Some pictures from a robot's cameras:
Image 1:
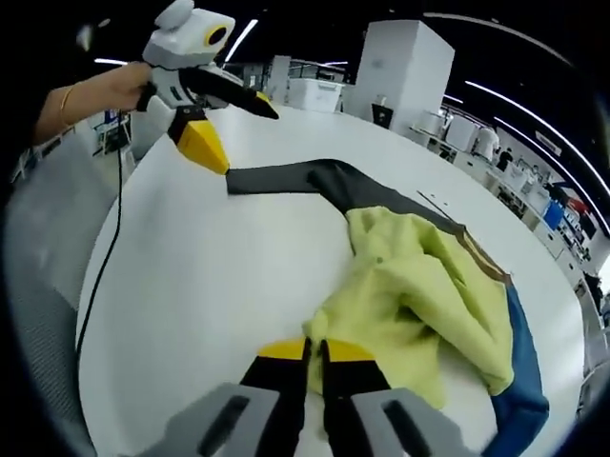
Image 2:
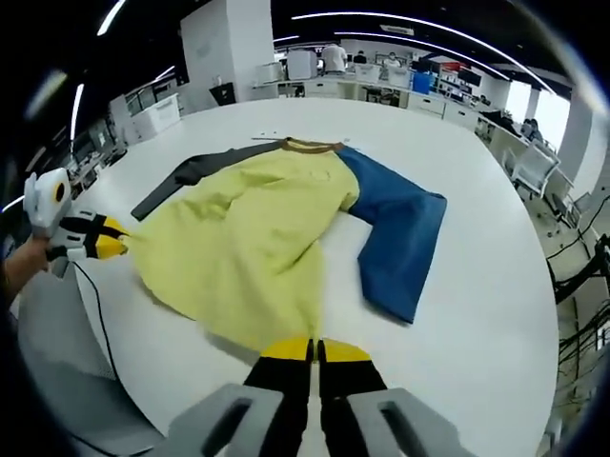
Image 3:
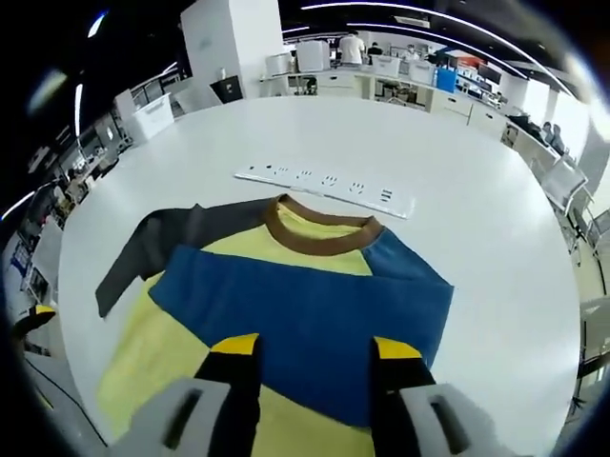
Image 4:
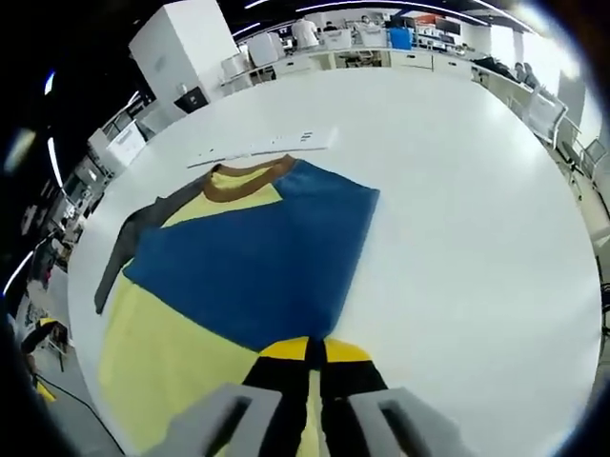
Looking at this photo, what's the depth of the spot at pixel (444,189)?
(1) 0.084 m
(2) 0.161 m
(2)

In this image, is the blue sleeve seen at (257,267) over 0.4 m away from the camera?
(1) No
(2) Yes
(1)

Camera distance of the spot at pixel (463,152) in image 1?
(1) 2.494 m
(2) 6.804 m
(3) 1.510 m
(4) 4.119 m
(3)

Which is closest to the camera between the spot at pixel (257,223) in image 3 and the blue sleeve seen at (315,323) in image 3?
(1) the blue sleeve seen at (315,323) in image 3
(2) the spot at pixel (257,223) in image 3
(1)

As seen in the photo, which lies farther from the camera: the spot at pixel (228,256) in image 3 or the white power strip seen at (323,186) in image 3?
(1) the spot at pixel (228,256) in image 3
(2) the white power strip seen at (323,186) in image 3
(2)

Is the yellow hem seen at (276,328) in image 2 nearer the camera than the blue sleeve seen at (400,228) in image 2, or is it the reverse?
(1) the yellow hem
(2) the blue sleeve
(1)

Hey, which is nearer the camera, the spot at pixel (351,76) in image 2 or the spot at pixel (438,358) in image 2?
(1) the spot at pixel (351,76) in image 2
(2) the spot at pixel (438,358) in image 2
(2)

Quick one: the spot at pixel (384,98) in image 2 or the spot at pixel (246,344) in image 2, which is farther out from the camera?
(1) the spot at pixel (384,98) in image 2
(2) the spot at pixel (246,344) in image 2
(1)

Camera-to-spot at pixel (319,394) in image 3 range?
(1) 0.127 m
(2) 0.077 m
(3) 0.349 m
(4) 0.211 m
(1)

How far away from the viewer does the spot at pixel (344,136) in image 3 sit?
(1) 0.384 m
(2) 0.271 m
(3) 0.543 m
(1)

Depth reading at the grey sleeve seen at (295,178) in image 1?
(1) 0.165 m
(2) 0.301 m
(2)

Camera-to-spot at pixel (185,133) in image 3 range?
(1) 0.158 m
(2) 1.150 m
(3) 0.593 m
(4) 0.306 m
(3)

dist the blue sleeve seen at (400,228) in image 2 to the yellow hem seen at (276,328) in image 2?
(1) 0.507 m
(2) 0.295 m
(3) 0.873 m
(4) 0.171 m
(4)

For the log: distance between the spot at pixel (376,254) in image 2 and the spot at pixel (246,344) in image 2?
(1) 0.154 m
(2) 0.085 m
(1)

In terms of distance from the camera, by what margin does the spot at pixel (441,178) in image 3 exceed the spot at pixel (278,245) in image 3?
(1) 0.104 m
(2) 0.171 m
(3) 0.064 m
(3)

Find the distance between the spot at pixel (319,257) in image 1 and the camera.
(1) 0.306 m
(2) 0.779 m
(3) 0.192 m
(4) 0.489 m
(3)

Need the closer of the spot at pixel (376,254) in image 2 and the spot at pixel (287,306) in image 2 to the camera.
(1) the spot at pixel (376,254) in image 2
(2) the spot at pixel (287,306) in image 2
(2)

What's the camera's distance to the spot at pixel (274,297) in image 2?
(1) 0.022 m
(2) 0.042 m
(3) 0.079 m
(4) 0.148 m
(4)

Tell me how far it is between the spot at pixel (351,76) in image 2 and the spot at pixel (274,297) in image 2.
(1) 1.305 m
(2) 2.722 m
(2)

